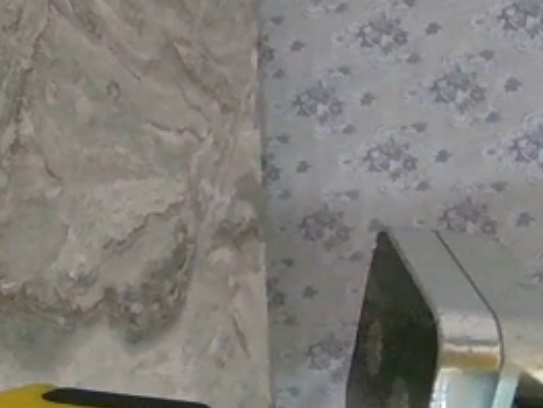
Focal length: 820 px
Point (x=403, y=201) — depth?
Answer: I'd say 28.9 inches.
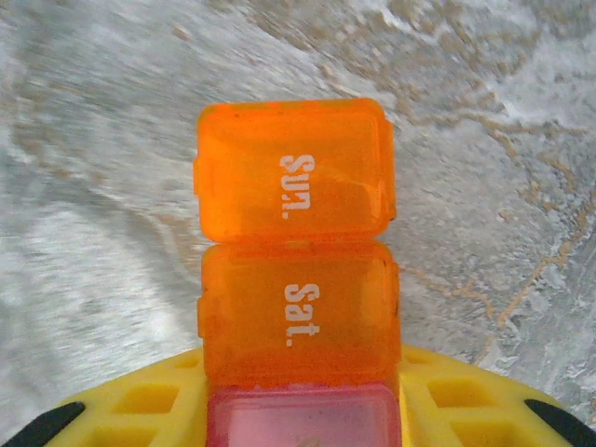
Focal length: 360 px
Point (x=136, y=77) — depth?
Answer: I'd say 5.4 inches.
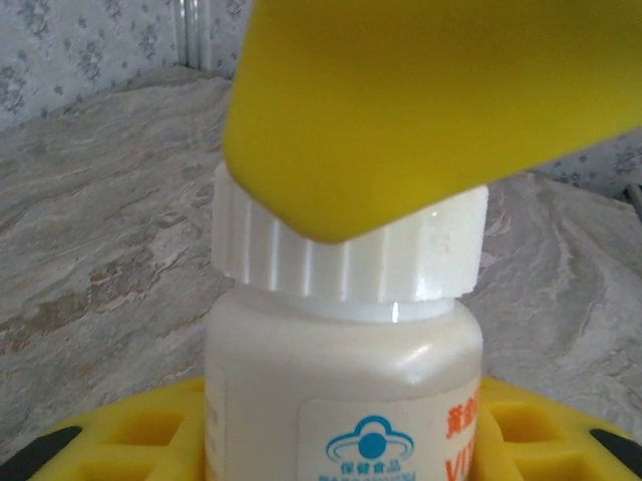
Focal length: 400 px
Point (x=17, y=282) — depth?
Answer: I'd say 11.1 inches.
